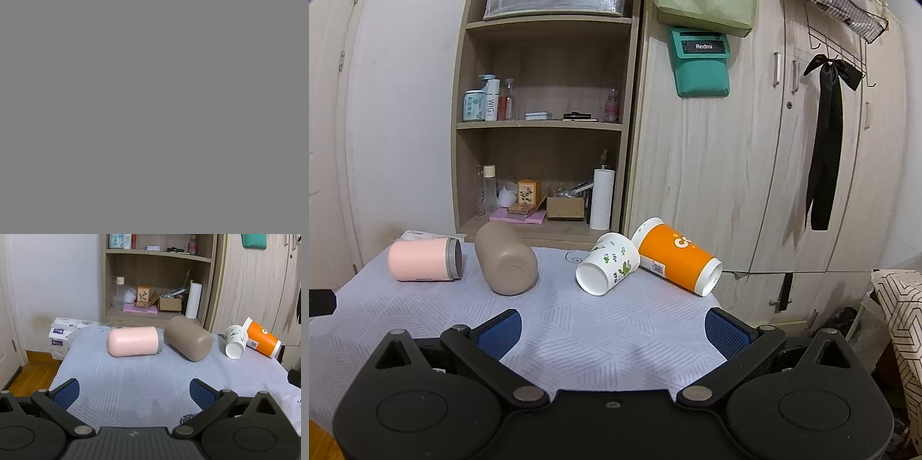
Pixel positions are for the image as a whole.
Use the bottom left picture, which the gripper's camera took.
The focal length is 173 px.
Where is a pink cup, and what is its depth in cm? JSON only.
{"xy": [134, 341], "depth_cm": 34.9}
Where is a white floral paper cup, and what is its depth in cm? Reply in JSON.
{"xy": [236, 343], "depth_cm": 36.6}
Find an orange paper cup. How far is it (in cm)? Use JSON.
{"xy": [261, 340], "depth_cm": 39.5}
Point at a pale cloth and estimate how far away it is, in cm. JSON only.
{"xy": [130, 382], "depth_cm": 30.3}
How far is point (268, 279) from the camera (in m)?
0.57
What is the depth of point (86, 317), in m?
1.18
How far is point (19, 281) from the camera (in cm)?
104.3
